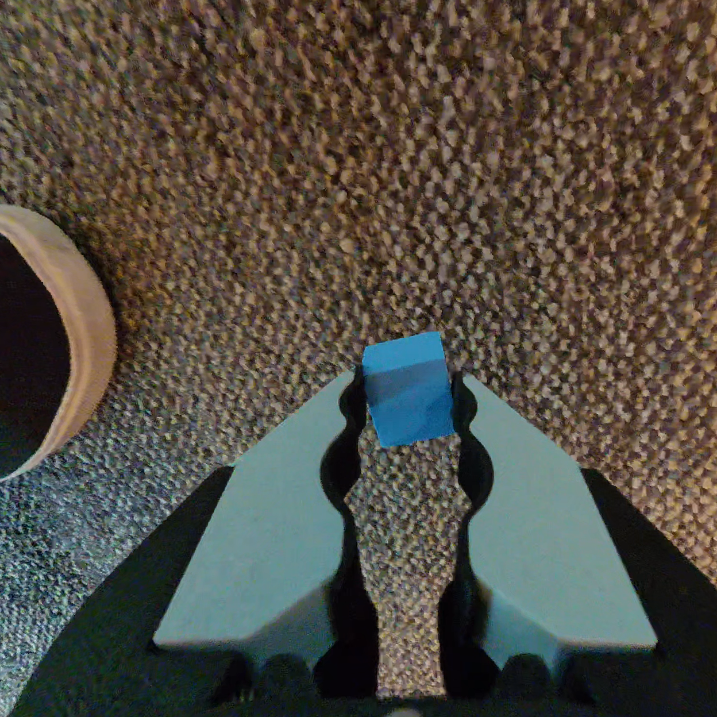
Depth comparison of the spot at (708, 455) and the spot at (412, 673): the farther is the spot at (412, 673).
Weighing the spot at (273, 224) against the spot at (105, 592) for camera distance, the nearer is the spot at (105, 592).
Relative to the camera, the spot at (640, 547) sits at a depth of 68 mm.
